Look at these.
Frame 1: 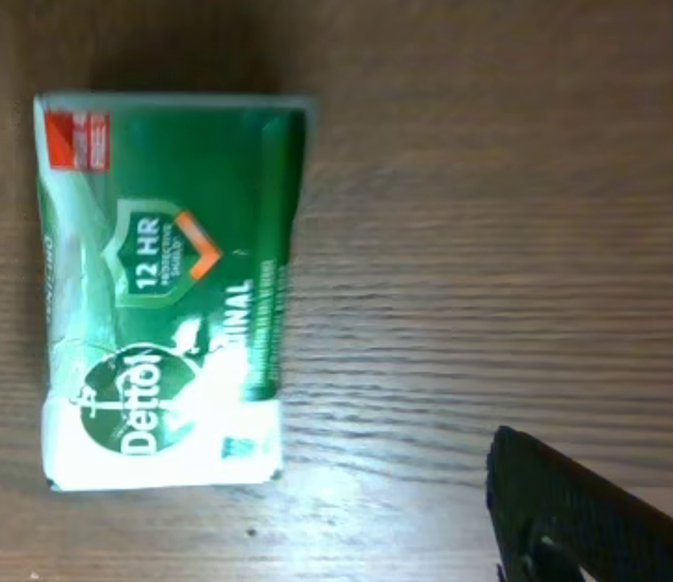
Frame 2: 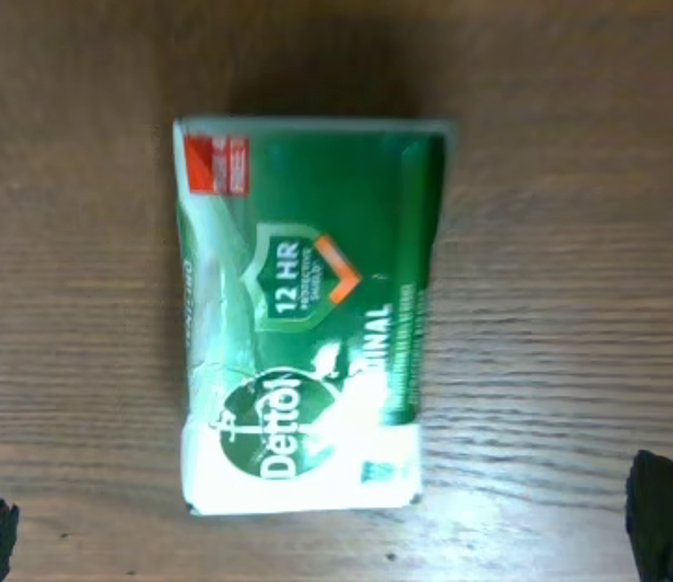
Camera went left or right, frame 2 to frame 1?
right
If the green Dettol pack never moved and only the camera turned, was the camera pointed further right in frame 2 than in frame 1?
no
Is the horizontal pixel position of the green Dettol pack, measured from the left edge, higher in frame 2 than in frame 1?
yes
